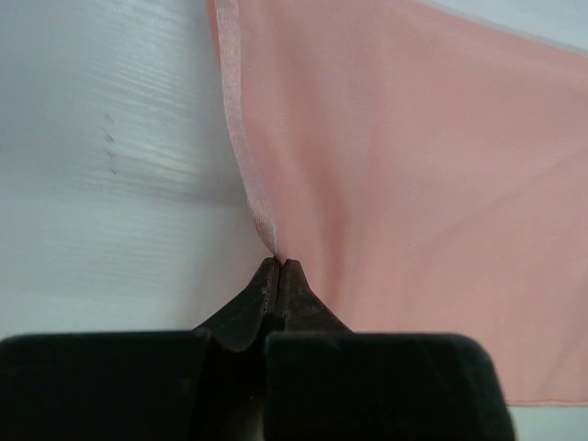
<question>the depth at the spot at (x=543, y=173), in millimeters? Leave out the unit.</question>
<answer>189</answer>
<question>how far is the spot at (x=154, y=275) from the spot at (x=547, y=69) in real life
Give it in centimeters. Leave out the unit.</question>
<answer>21.1</answer>
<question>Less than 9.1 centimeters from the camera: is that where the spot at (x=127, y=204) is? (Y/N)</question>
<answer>N</answer>
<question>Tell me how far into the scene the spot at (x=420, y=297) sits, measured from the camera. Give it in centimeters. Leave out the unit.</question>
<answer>21.5</answer>
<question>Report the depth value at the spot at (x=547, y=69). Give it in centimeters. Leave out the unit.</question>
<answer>16.3</answer>
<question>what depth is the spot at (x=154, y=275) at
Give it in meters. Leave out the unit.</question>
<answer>0.182</answer>
